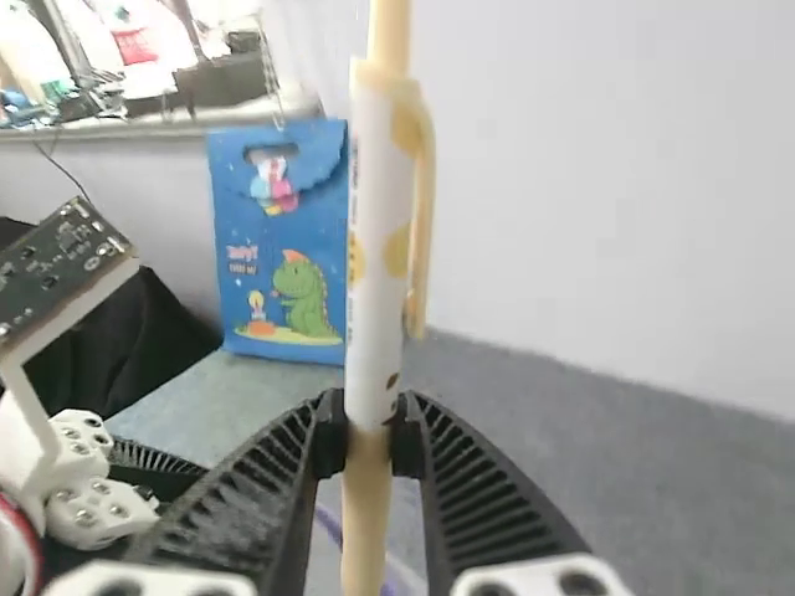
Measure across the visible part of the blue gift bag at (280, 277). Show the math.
Actual size ≈ 27.9 cm
Edges: (277, 128), (283, 359)
Size in pixels = √((283 - 277)² + (359 - 128)²) = 231 px
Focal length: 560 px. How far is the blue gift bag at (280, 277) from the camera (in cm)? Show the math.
Depth = focal length · actual size / size in pixels = 560 · 27.9 / 231 = 67.6 cm
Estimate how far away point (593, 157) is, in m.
0.491
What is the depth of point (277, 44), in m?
0.677
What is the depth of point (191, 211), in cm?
95.2
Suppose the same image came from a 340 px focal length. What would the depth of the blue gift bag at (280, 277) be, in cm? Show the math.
Depth = focal length · actual size / size in pixels = 340 · 27.9 / 231 = 41.1 cm
